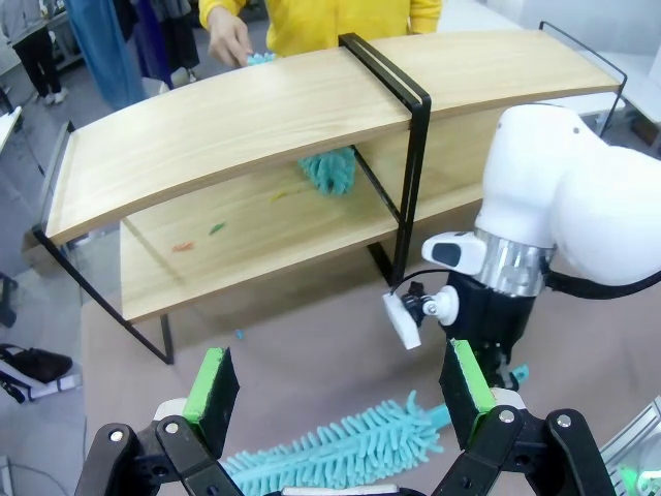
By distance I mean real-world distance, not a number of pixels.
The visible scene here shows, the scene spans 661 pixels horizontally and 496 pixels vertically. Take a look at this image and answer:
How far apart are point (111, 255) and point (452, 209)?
1.93 meters

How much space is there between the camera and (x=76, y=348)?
5.073 feet

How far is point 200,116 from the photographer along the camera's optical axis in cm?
38.4

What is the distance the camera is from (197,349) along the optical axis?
58.7 cm

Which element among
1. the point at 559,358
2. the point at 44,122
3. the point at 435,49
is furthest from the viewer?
the point at 44,122

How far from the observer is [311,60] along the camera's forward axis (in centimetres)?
44.0

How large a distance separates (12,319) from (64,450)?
0.93m

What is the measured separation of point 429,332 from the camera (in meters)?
0.59

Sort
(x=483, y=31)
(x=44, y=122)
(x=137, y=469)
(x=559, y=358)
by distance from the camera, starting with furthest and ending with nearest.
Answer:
(x=44, y=122), (x=559, y=358), (x=483, y=31), (x=137, y=469)

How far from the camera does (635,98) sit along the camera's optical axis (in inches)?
42.81

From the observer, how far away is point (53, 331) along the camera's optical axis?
160.0 centimetres

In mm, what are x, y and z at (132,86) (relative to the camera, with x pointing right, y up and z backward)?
(-1389, 1176, -2200)

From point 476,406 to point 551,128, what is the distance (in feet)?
0.80

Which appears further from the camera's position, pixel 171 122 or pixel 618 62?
pixel 618 62

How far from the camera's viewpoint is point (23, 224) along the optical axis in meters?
2.05

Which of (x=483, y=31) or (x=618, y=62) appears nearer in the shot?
(x=483, y=31)

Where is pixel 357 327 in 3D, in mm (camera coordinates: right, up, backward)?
(45, -119, -600)

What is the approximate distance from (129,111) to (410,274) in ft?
1.68

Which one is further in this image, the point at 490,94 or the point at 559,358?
the point at 559,358

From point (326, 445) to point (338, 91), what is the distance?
0.41 metres

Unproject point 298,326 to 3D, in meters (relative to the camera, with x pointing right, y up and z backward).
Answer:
(-0.052, -0.119, -0.607)

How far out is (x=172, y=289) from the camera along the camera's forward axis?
1.538 ft

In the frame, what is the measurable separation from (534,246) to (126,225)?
22.25 inches
